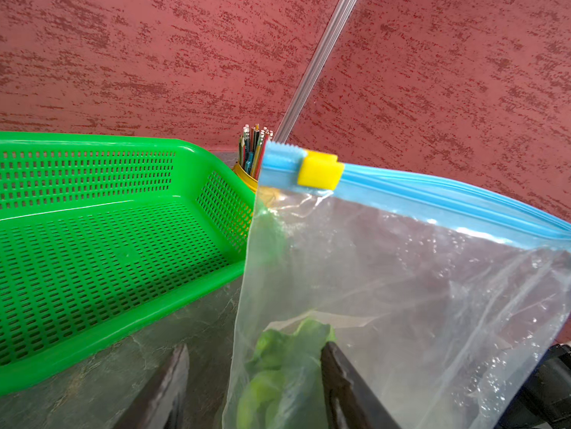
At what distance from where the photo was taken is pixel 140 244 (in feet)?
1.16

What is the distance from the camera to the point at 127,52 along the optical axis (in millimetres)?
409

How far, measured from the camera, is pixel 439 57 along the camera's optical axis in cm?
69.6

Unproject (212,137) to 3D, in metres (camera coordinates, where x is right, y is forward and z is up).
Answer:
(-0.207, 0.696, 0.202)

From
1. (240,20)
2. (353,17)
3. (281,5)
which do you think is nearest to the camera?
(240,20)

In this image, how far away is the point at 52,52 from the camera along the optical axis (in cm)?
33.5

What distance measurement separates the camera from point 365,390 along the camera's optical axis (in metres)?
0.07

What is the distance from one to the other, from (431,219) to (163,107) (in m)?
0.56

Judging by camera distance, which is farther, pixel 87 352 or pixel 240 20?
pixel 240 20

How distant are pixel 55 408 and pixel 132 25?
0.49m

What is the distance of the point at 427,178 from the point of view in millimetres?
130

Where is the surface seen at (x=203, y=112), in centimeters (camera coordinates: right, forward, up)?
(-20.6, 61.6, 23.9)

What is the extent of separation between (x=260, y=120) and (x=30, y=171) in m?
0.63

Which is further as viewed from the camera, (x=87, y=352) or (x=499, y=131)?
(x=499, y=131)

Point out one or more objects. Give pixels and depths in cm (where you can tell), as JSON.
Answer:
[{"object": "shiny green perforated plastic basket", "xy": [49, 240], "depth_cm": 28.4}, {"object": "yellow slider", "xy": [320, 172]}, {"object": "blue ribbed plastic strip", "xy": [445, 197]}]

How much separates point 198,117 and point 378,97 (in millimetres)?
519

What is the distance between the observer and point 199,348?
30.2cm

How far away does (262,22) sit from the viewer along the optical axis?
589mm
